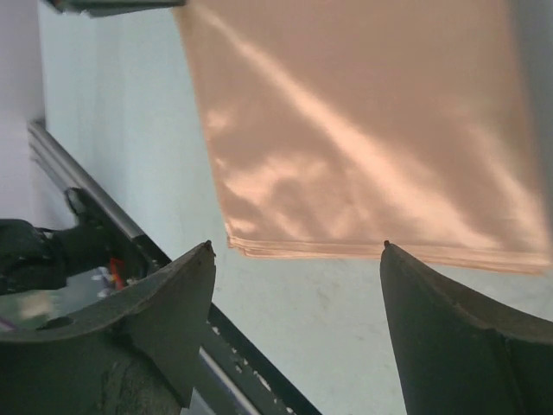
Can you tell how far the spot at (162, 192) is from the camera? Maybe 16.4 in.
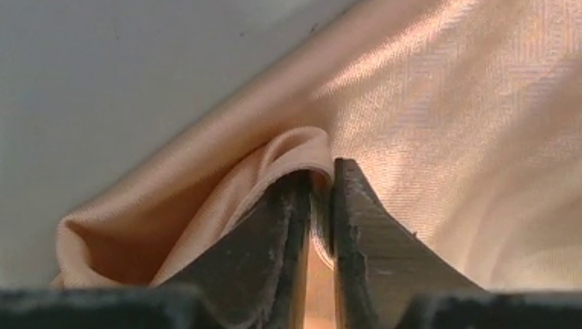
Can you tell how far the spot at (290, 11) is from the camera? Maybe 5.0 in.
